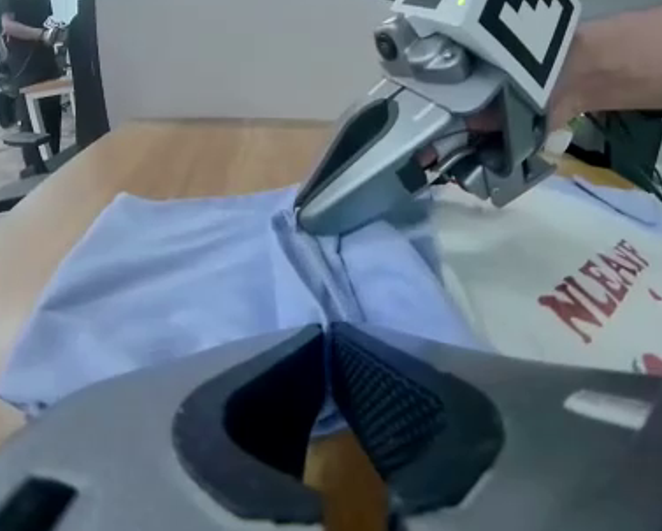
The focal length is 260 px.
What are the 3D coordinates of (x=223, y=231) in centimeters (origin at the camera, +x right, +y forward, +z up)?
(-6.8, 16.0, 2.0)

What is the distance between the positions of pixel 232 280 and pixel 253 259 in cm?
1.7

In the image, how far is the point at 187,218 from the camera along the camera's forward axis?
16.2 centimetres

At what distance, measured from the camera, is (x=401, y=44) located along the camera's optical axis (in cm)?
11.3

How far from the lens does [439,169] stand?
139 millimetres

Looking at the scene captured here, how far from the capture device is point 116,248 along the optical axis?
136 millimetres

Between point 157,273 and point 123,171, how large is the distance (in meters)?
0.178

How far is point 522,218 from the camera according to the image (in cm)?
22.6

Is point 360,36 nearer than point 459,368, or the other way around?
point 459,368

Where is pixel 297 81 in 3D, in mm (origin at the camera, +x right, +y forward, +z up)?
(-56, 377, 310)

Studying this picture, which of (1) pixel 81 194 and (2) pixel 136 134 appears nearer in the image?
(1) pixel 81 194

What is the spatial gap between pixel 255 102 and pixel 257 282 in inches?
15.20

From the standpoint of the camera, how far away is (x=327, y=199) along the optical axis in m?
0.146

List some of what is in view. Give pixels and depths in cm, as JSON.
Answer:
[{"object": "partition", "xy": [222, 51], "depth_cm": 31.0}]

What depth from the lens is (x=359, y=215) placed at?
0.498 ft

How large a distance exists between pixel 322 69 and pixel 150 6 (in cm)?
30.8

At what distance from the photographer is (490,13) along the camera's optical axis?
0.064m
